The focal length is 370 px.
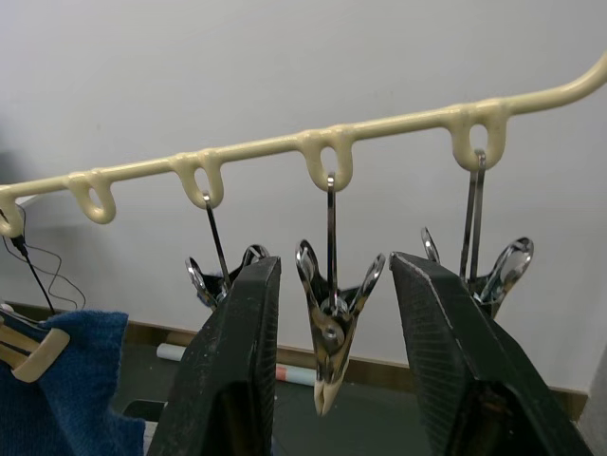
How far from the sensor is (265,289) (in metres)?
0.079

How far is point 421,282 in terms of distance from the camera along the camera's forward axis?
3.27 inches

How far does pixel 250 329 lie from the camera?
6.8 cm

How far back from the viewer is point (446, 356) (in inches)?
2.70

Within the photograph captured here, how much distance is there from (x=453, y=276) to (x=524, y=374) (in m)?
0.024

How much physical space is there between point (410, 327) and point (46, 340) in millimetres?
182

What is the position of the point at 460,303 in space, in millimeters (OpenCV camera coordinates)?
(31, 15, 73)

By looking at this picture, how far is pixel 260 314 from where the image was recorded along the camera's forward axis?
0.072m

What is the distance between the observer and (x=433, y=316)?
0.075m

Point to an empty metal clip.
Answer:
[327,334]

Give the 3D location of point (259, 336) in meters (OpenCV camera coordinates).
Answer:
(-0.008, 0.020, 0.068)

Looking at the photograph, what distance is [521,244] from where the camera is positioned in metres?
0.149

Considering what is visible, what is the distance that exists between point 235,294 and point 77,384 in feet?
0.536

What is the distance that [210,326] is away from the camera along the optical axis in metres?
0.071
